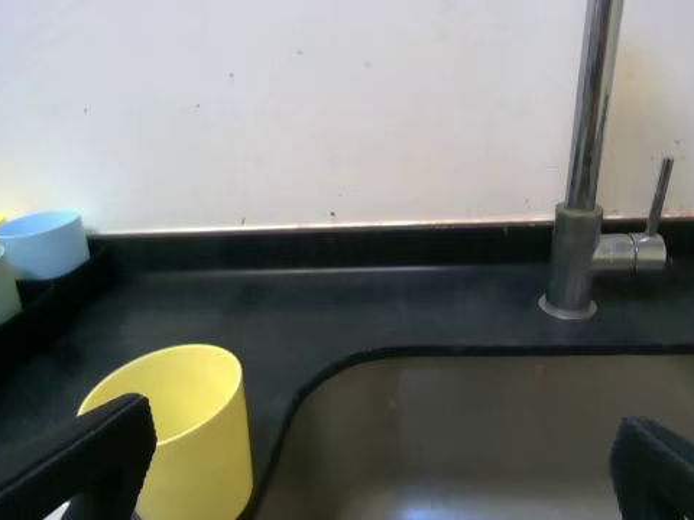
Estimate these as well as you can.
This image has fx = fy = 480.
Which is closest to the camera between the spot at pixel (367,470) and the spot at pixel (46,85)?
spot at pixel (367,470)

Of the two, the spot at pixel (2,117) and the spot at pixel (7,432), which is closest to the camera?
spot at pixel (7,432)

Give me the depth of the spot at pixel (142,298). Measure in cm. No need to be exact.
51

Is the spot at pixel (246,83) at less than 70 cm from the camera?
yes

